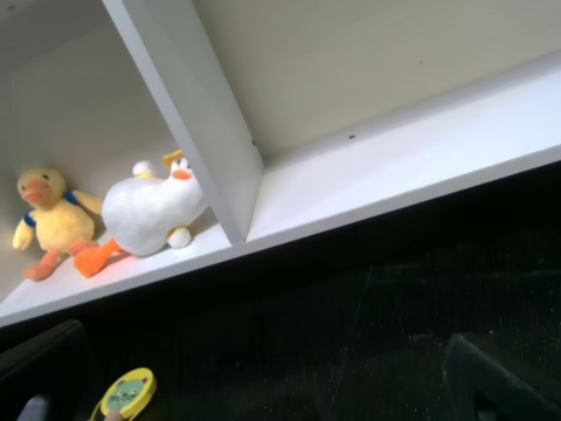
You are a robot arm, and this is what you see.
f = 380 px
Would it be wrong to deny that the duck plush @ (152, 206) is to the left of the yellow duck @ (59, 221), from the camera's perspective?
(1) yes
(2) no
2
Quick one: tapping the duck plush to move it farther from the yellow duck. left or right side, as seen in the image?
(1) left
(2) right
1
